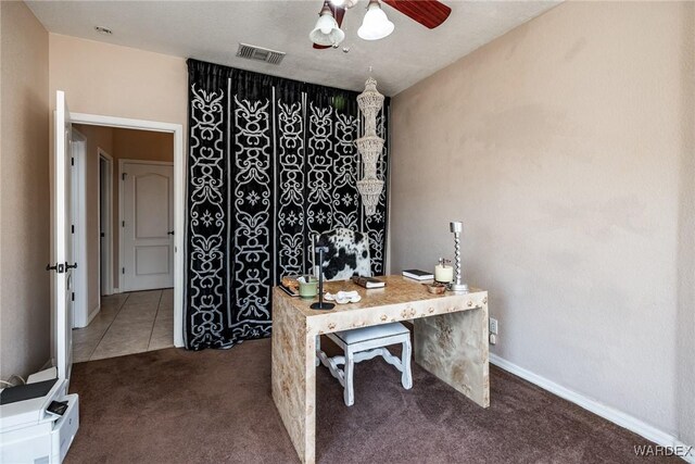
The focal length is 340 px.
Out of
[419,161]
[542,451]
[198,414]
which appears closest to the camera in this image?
[542,451]

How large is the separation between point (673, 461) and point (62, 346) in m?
3.33

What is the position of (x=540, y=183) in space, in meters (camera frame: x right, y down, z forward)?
(1.33, -0.34, 2.36)

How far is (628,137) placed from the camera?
6.27 ft

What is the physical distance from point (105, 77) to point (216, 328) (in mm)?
2343

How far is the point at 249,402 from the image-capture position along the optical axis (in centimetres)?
221

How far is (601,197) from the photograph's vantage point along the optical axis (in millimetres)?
2027

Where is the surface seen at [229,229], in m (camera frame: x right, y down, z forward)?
(-1.10, -0.02, 3.20)

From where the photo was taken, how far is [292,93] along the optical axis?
344cm

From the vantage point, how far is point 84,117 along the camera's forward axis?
279 centimetres

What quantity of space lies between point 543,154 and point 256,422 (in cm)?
251

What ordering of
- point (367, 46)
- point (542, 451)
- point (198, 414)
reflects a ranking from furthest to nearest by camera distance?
point (367, 46) > point (198, 414) > point (542, 451)

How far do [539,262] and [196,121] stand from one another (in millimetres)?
3009

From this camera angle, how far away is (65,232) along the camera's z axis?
2141mm

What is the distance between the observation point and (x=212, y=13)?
235cm

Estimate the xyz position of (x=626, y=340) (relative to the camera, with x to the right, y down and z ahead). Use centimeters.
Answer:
(158, 61, 193)

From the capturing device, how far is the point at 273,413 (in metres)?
2.08

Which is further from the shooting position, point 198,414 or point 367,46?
point 367,46

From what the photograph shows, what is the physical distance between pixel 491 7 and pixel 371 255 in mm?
2501

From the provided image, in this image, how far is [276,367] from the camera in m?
2.09

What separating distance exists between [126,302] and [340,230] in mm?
3596

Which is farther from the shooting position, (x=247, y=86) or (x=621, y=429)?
(x=247, y=86)

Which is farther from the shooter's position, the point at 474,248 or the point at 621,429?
the point at 474,248
